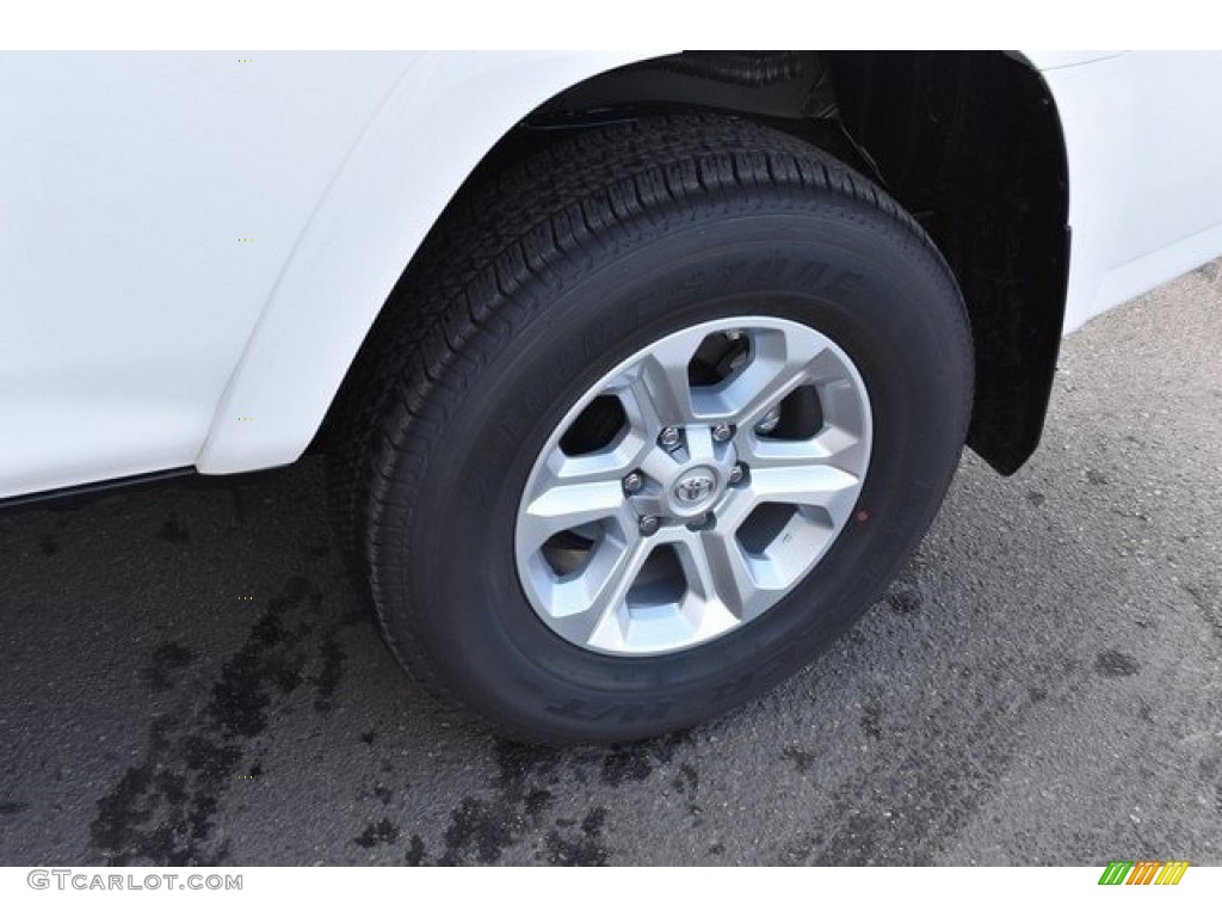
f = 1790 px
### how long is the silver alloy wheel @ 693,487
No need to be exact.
0.5 m

